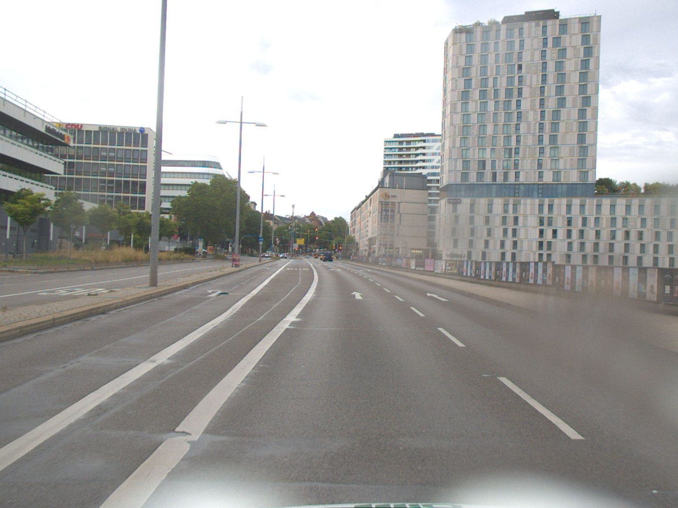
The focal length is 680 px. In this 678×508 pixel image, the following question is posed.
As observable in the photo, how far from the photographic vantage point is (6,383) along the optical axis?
28.2ft

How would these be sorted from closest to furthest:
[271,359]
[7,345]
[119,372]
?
[119,372], [271,359], [7,345]

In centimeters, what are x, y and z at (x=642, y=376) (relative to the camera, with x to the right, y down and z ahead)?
(424, 163, 937)

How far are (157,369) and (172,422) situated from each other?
3.01m

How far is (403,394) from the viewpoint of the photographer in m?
7.93

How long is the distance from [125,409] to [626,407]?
17.4 ft

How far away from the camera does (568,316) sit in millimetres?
17230

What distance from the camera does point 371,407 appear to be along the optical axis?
7.26 meters

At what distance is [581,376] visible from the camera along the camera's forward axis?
924 cm

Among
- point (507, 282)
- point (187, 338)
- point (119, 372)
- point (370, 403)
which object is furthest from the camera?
point (507, 282)

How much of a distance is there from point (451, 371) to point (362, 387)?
1.94 m

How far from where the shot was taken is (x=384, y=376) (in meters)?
9.07

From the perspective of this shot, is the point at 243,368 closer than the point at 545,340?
Yes

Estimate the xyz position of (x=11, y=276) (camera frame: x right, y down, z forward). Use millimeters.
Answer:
(-20754, 1329, 44530)

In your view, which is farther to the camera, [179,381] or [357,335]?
[357,335]

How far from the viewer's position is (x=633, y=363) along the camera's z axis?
416 inches

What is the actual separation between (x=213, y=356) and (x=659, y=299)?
42.5 ft

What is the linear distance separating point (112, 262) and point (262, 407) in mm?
60345

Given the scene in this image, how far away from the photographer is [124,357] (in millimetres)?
10592

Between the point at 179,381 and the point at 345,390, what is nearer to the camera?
the point at 345,390

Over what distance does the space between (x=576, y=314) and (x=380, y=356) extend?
8996 mm

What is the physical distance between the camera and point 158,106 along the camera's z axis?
2655 cm

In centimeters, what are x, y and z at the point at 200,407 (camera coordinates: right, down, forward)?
(-142, 150, 712)
